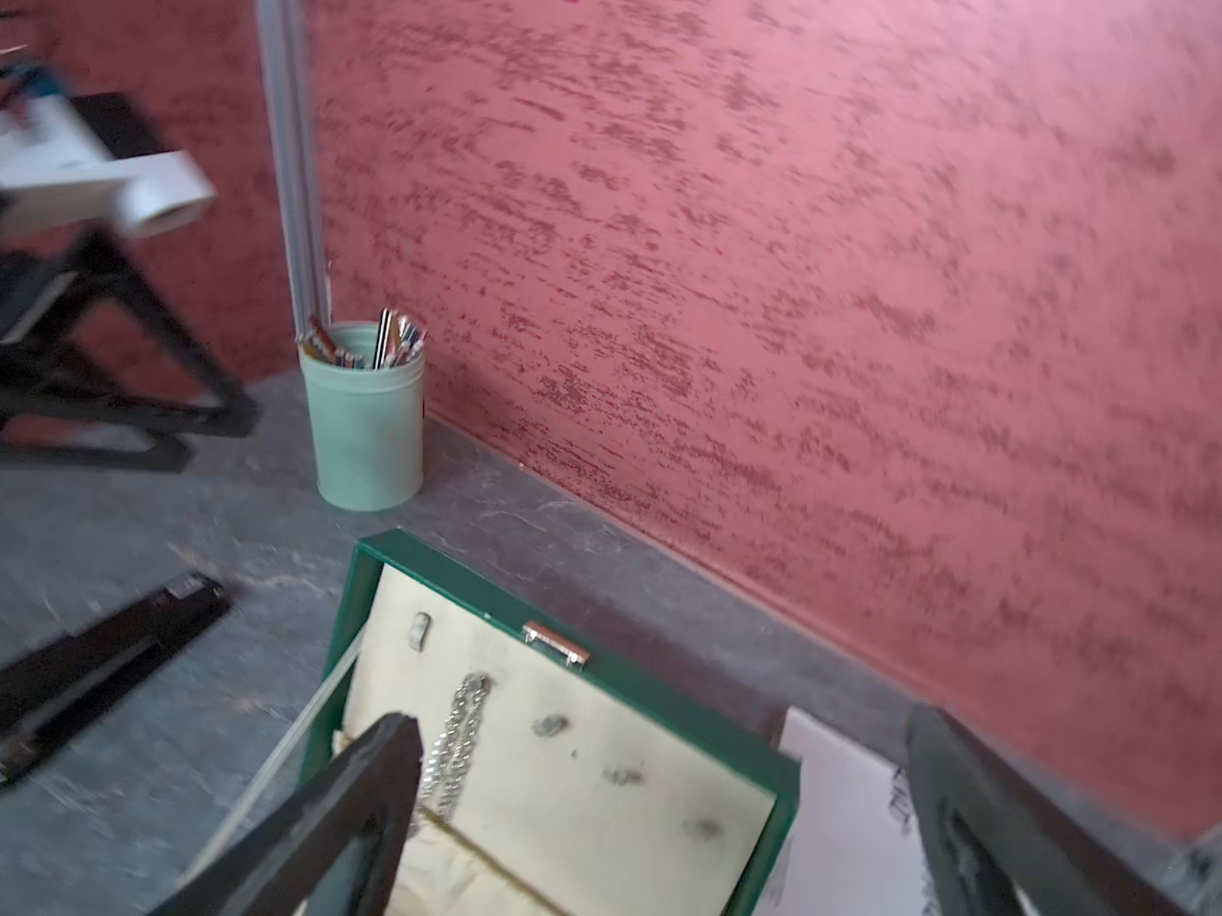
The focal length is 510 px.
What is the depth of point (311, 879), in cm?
6.8
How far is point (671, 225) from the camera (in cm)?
49.3
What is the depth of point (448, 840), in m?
0.27
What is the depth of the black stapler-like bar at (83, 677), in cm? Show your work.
Physical span ≈ 6.1 cm
Edges: (58, 636), (105, 714)
Span in the image = √((105 - 58)² + (714 - 636)²) = 91 px
Depth = focal length · physical span / span in the image = 510 · 6.1 / 91 = 34.2 cm
